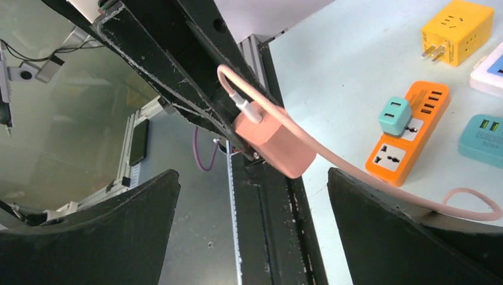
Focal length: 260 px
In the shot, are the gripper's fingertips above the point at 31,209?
yes
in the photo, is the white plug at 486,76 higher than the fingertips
yes
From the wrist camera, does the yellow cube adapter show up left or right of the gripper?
right
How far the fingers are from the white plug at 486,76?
37.1cm
